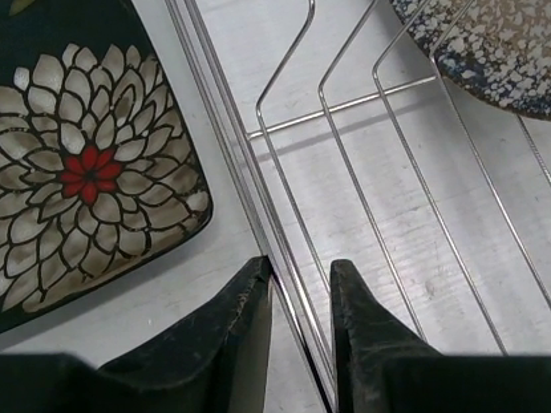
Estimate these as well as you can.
1. Where along the depth axis is the surface at column 456, row 194, counting from the camera?
A) 8cm
B) 26cm
C) 48cm
D) 14cm
B) 26cm
2. Calculate the distance from the surface at column 456, row 194 to the surface at column 230, row 260.
A) 12cm
B) 53cm
C) 25cm
D) 111cm
A) 12cm
3. Between the surface at column 299, row 126 and the surface at column 328, row 376, what's closest to the camera?
A) the surface at column 299, row 126
B) the surface at column 328, row 376
B) the surface at column 328, row 376
4. For this image, determine the depth of the surface at column 438, row 122.
A) 16cm
B) 27cm
B) 27cm
5. From the viewpoint of this shot, is the surface at column 203, row 412 under 5.2cm away?
A) Yes
B) No
B) No
6. How far apart are the surface at column 203, row 412 and the surface at column 328, row 376 in real space, point to point?
A) 10cm
B) 32cm
C) 18cm
C) 18cm
7. How far away does the surface at column 291, row 27 sit from the point where this was shot?
A) 62cm
B) 29cm
B) 29cm
8. what is distance between the surface at column 291, row 27 and the surface at column 438, row 122
A) 14cm
B) 10cm
C) 31cm
D) 21cm
B) 10cm
